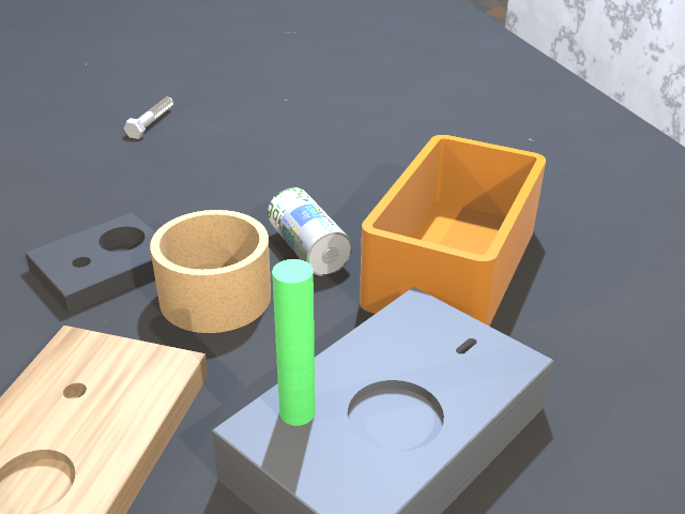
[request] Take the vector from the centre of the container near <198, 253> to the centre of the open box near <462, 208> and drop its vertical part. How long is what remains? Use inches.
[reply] 4.9
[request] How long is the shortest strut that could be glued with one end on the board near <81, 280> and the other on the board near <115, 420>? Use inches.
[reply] 1.0
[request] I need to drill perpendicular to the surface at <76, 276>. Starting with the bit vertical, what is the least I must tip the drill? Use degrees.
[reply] 0
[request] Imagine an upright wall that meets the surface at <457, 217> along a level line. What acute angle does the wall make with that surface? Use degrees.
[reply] 90
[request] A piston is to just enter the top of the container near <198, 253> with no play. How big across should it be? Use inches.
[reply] 1.8
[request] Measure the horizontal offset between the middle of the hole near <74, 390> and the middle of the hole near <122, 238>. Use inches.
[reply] 4.5
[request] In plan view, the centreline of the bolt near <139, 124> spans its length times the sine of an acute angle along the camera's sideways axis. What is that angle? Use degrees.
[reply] 18
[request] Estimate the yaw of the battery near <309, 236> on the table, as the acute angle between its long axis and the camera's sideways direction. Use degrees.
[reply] 62
